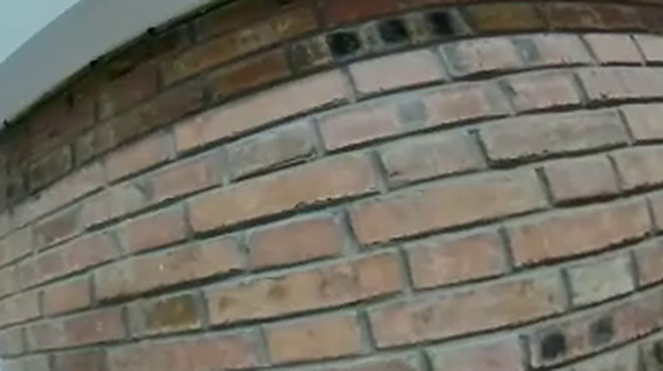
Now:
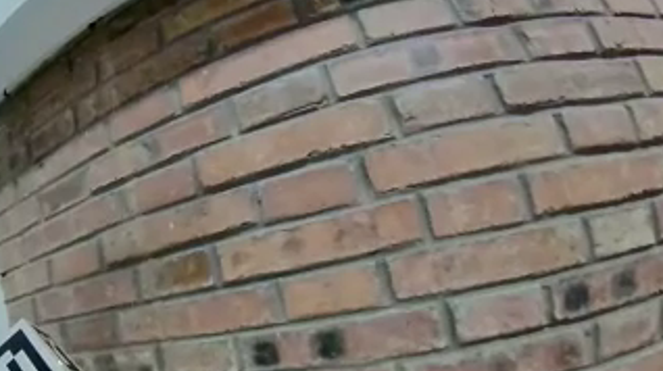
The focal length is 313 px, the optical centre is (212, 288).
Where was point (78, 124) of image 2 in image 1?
[75, 160]
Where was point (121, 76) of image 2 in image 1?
[119, 117]
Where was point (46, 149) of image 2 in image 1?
[43, 182]
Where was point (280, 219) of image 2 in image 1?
[266, 268]
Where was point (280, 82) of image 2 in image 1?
[271, 133]
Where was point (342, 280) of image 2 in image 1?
[325, 328]
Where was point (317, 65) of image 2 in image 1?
[308, 118]
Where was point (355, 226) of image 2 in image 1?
[338, 276]
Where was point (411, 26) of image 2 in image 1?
[401, 80]
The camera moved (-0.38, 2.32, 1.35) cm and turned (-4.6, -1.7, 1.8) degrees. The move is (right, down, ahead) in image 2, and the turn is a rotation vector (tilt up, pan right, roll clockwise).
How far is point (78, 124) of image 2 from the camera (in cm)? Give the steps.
Match in image 1: (75, 160)
Lens distortion: too large to triangulate
Estimated depth: about 46.1 cm
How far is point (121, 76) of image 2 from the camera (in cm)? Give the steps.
Match in image 1: (119, 117)
Lens distortion: too large to triangulate
Estimated depth: about 42.0 cm
